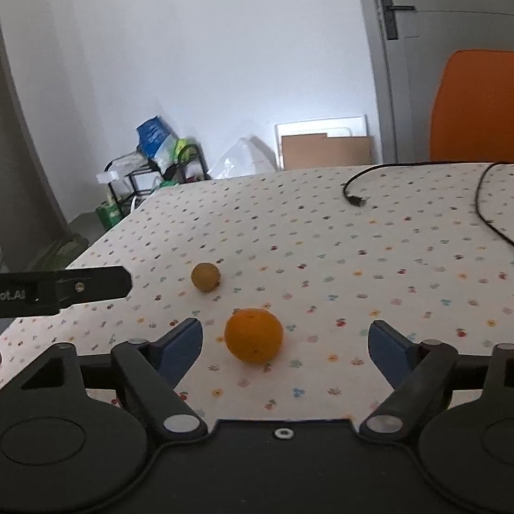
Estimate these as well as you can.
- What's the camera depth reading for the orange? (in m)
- 0.212 m.
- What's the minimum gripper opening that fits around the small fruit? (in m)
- 0.027 m.
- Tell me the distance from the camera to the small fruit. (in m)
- 0.300 m.
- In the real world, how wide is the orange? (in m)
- 0.039 m.
